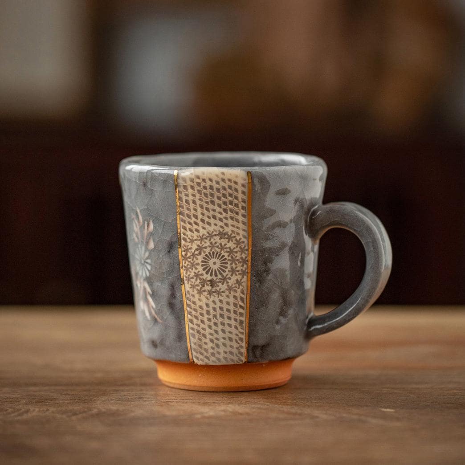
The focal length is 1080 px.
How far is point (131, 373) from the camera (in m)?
0.474
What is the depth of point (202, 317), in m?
0.428
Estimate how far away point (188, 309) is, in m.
0.430
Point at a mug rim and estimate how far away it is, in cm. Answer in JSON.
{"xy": [225, 156], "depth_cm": 49.1}
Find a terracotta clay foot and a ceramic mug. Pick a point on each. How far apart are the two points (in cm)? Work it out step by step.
Terracotta clay foot: pixel (224, 375), depth: about 43.9 cm
Ceramic mug: pixel (236, 263), depth: about 42.4 cm
Difference in the image plane: about 4.6 cm
Depth difference = 43.9 - 42.4 = 1.5 cm
Straight-line distance = sqrt(difference in the image plane^2 + depth difference^2) = sqrt(4.6^2 + 1.5^2) = 4.8 cm
